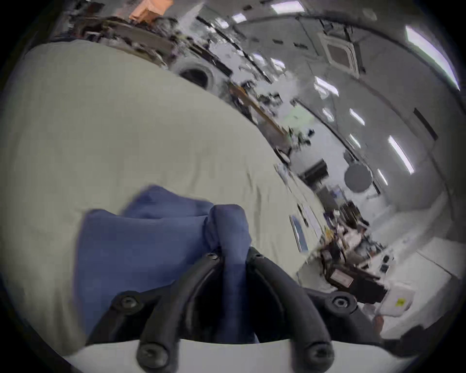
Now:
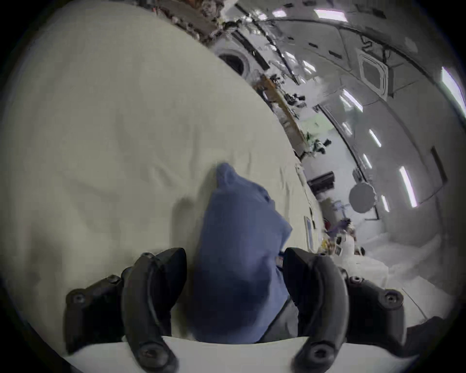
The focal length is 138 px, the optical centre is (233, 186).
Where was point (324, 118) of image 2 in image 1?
[303, 110]
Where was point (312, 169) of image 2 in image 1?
[301, 162]
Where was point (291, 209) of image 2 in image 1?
[264, 214]
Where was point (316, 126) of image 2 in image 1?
[296, 119]
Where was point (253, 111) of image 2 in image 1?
[212, 120]
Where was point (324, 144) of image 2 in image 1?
[308, 135]
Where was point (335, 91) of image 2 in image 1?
[308, 81]
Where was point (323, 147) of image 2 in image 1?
[308, 138]
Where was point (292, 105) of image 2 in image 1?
[268, 105]
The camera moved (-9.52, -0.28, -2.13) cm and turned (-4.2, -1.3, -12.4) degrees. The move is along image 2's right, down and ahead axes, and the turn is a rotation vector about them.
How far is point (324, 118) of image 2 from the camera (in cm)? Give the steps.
In image 1: (303, 110)
Lens distortion: too large to triangulate
Depth by eye: about 421.8 cm
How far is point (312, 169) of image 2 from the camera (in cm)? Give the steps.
In image 1: (301, 162)
Lens distortion: too large to triangulate
Depth by eye: about 432.3 cm
